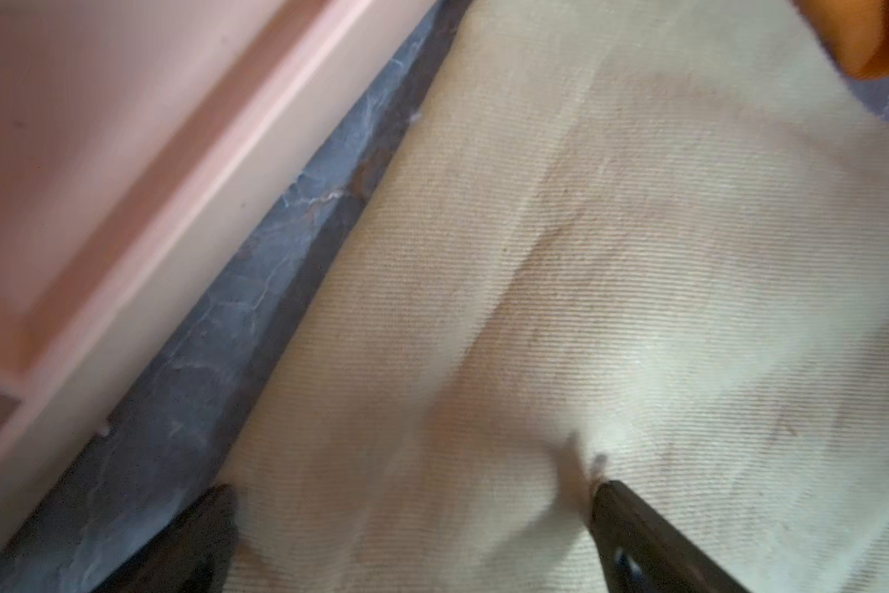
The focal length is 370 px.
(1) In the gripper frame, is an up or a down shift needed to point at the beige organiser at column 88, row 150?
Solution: Up
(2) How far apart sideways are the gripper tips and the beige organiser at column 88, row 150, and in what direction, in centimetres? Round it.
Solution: Left by 7 cm
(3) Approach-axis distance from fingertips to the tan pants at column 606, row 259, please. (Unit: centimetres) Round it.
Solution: 3 cm
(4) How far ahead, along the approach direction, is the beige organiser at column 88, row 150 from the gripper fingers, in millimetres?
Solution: 23 mm
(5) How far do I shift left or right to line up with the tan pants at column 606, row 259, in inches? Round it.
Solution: Right by 2 in
